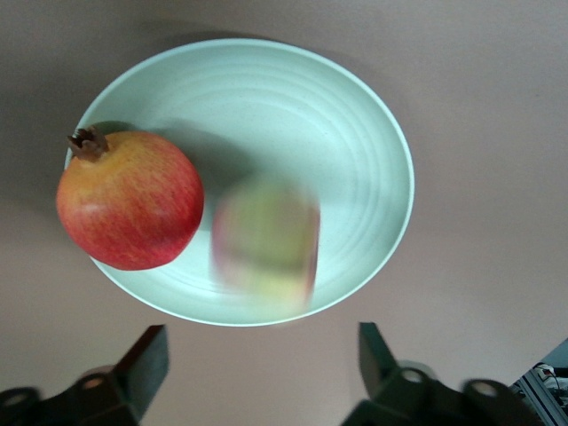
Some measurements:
Cam-frame gripper up/down to face the fruit near x=130, y=195: Up
gripper-frame offset to the plate near x=247, y=106: Left: 0.012 m; up: 0.119 m; forward: 0.055 m
the fruit near x=130, y=195 lateral offset from the gripper axis: Left: 0.069 m
